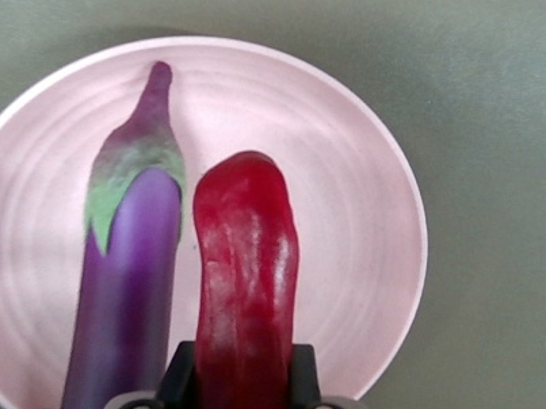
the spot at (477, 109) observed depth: 24.1 cm
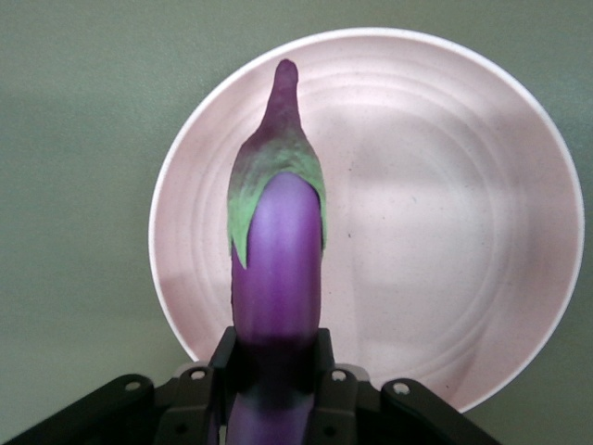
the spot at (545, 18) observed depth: 15.9 cm
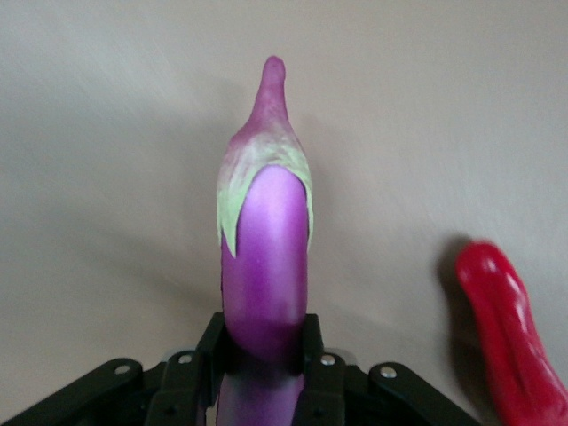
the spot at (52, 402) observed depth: 9.4 cm
